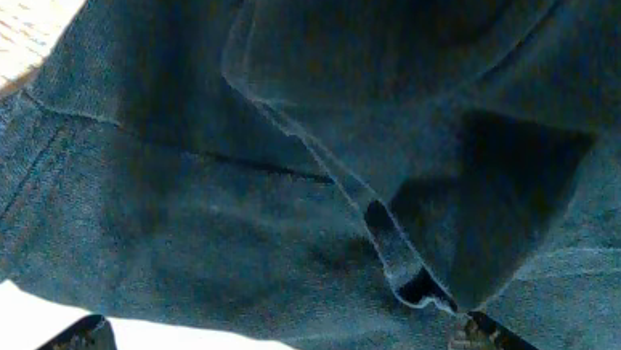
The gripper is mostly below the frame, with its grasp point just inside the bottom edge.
> In image terms, is the garment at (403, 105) left of the end effector? True or false?
False.
> In the direction the gripper is pointing, how far off is the garment? (Unit: centimeters)
Approx. 3.4 cm.
